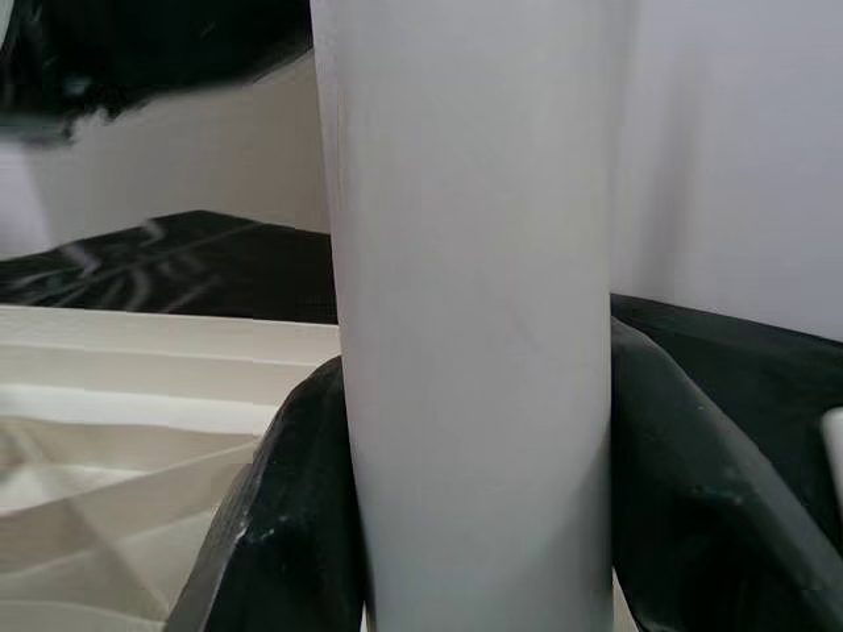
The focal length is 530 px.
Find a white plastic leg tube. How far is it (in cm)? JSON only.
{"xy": [469, 108], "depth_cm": 5.7}
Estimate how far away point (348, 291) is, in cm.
6.4
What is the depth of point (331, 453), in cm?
6.4
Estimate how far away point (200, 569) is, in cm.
5.7
